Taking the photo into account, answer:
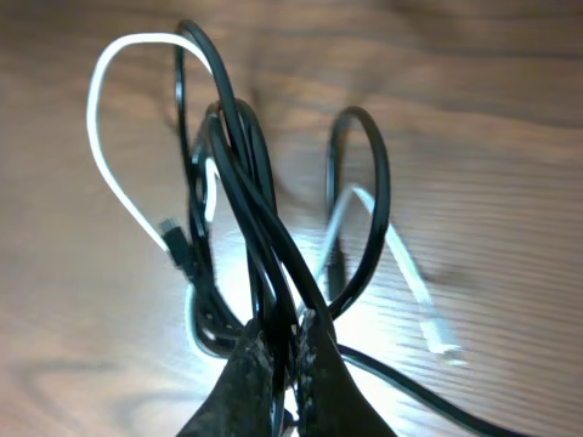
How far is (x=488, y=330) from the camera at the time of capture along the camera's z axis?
0.694ft

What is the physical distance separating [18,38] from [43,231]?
133mm

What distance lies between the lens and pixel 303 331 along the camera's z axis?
0.09 meters

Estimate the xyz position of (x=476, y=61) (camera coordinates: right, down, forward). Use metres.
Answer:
(0.088, -0.075, 0.189)

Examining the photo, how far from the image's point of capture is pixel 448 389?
0.22 metres

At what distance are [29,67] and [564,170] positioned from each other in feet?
1.06

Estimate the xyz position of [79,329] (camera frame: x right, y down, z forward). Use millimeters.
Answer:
(-159, 83, 288)

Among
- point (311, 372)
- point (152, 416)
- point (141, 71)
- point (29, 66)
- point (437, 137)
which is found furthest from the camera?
point (152, 416)

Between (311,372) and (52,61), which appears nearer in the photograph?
(311,372)

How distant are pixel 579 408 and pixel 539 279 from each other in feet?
0.23

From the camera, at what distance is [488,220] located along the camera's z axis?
0.661ft

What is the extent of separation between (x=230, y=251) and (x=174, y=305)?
0.06 meters

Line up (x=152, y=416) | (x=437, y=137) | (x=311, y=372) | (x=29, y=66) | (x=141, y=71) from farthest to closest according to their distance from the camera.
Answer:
(x=152, y=416), (x=29, y=66), (x=141, y=71), (x=437, y=137), (x=311, y=372)

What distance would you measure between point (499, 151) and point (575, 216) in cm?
4.7

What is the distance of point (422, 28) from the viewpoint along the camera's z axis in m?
0.19

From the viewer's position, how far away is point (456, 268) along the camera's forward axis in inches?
8.26

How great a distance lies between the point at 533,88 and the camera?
0.609 ft

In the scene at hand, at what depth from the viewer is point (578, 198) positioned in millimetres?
190

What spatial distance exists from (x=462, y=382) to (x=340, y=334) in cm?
7.0

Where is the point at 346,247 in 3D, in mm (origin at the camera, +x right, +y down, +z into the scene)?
(31, 16, 223)

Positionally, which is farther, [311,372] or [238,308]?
[238,308]

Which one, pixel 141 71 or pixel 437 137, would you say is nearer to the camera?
pixel 437 137

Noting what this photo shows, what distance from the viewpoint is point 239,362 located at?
72 mm
